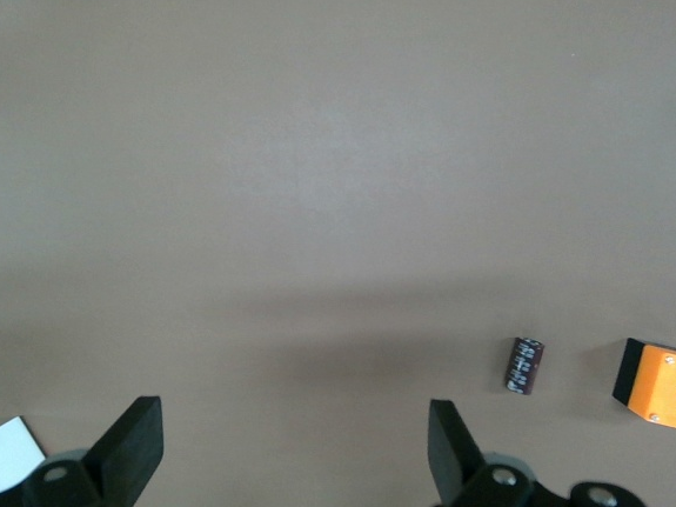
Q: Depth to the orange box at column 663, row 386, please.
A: 48.4 centimetres
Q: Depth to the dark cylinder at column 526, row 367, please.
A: 52.5 centimetres
